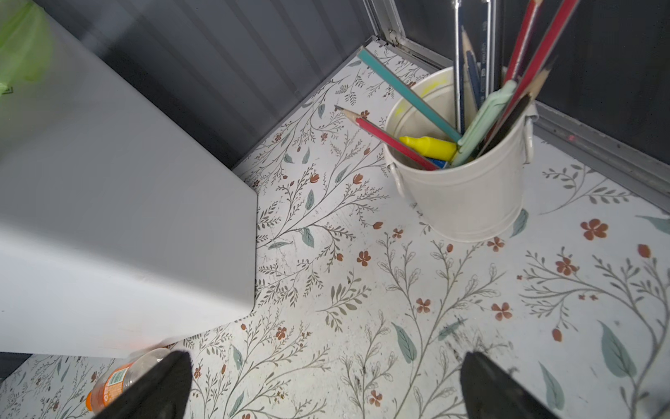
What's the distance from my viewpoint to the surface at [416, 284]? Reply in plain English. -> Depth: 275 mm.
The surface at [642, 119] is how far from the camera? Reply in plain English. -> The surface at [642, 119] sits about 249 mm away.
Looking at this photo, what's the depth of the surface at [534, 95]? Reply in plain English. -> About 154 mm from the camera.
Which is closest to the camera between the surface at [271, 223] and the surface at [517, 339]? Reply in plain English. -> The surface at [517, 339] is closer to the camera.
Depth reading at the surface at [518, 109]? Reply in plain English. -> Roughly 165 mm.
